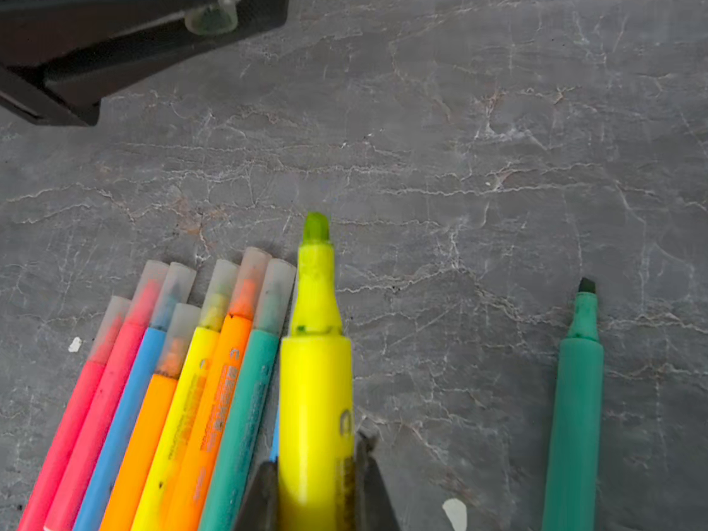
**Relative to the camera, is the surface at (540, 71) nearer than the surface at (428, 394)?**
no

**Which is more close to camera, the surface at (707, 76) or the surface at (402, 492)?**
surface at (402, 492)

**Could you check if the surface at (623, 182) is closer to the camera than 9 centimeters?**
no

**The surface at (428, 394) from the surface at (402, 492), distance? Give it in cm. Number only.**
3.8

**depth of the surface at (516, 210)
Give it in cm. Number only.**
21.4

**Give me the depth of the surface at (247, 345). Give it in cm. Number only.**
20.5

